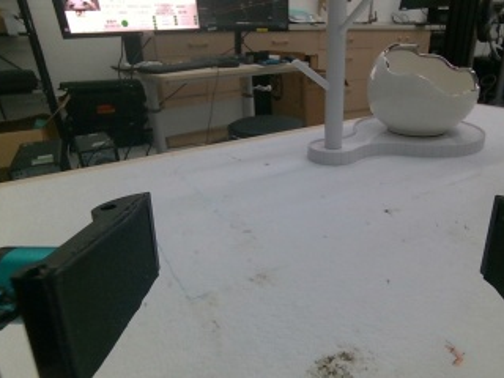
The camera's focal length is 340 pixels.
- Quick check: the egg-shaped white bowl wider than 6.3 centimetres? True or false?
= true
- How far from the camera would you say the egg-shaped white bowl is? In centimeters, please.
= 38.5
